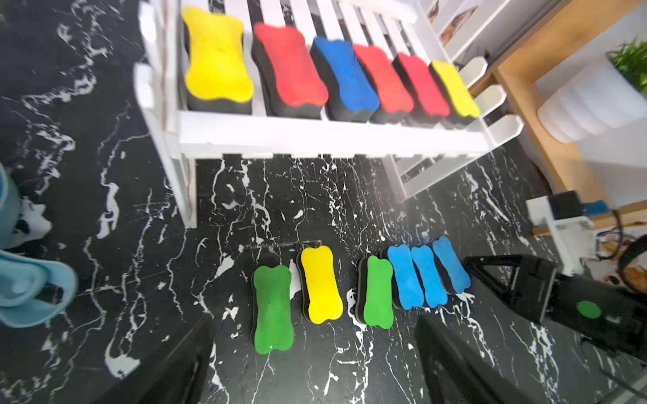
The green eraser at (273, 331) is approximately 1.3 inches in width.
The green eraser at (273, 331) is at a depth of 8.2 inches.
